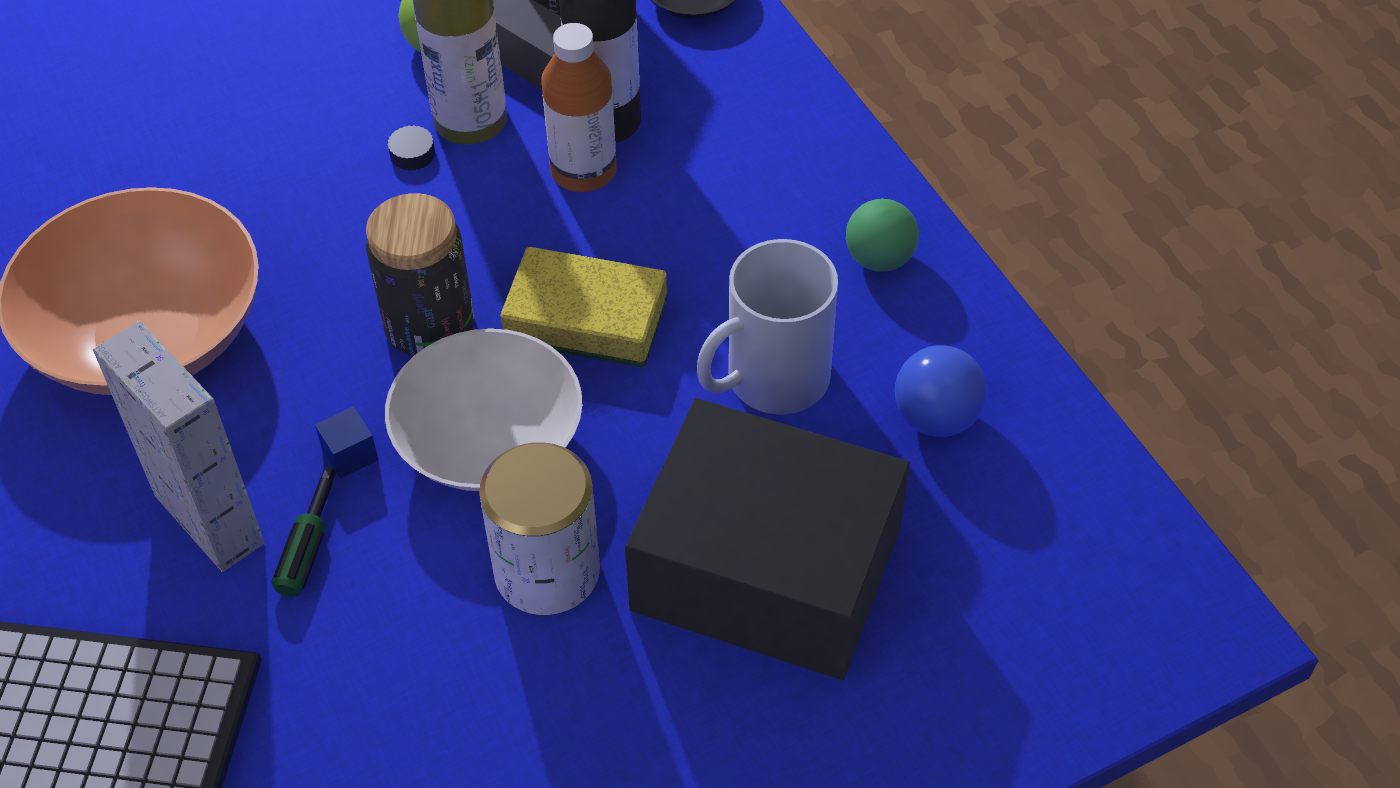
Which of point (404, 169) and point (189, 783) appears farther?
point (404, 169)

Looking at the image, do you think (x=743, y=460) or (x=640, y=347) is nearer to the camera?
(x=743, y=460)

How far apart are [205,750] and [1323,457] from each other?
1.655 meters

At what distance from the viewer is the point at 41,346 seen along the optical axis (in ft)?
4.689

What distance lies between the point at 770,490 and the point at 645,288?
24.3 cm

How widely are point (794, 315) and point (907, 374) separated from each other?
11.3 cm

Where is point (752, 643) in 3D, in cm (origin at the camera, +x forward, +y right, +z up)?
(129.0, 3.6, -16.9)

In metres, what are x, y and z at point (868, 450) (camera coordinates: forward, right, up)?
(1.294, 0.114, -0.038)

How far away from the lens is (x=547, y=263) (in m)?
1.465

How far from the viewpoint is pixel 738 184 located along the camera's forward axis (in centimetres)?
155.8

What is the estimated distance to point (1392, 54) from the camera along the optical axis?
289.0cm

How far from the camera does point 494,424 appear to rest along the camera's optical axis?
1.410 metres

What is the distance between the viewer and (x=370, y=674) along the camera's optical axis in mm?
1291

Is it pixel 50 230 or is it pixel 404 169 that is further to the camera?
pixel 404 169

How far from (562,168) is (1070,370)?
0.435m

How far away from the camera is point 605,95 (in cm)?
148.4

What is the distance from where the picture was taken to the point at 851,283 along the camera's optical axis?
149.4 cm
